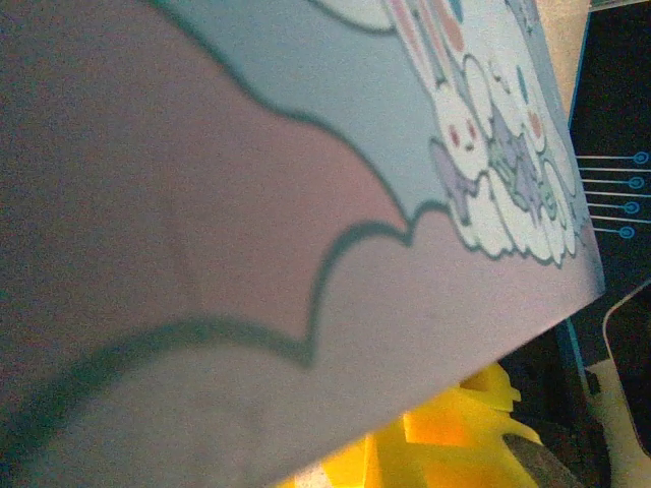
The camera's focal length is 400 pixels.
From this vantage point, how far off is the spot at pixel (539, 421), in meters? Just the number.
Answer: 0.118
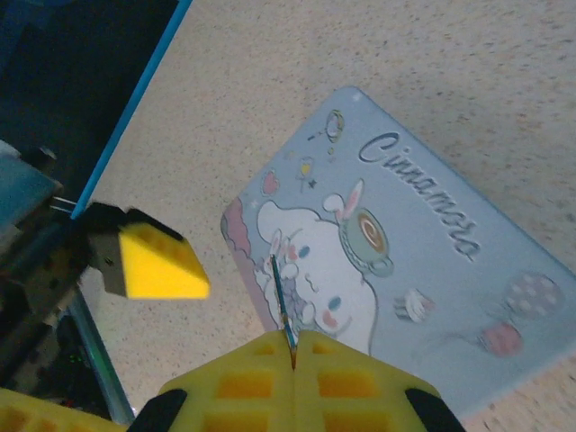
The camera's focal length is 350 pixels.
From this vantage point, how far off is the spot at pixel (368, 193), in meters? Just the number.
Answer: 0.181
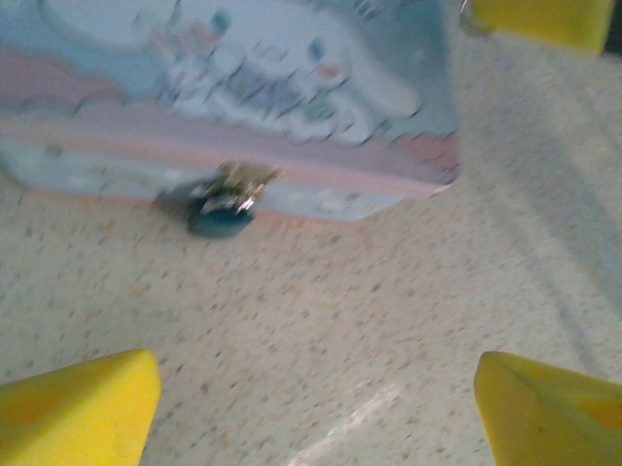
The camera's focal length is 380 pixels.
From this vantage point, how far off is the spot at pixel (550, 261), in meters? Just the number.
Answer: 0.286
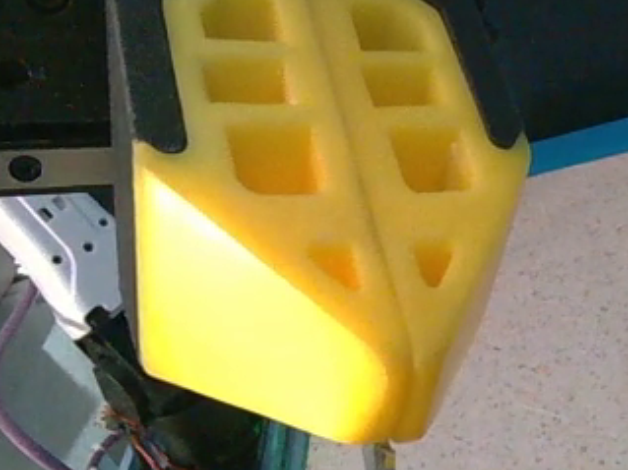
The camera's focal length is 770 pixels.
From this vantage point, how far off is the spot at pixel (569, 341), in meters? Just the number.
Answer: 0.513
